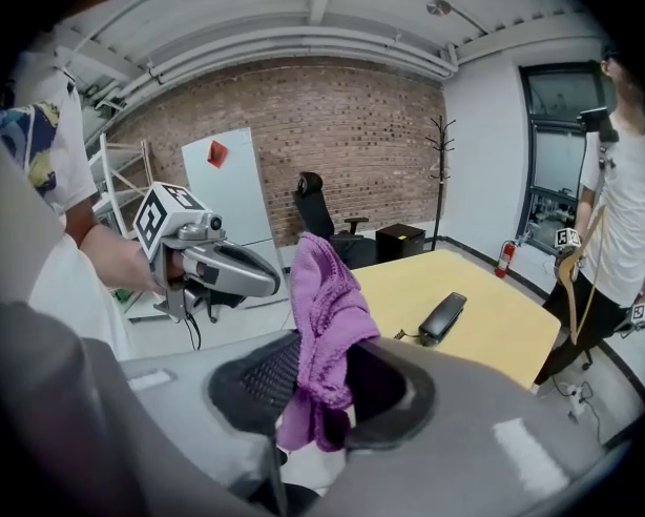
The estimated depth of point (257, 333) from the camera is 4 feet.
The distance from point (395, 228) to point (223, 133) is 6 feet.
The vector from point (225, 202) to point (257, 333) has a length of 4 feet.
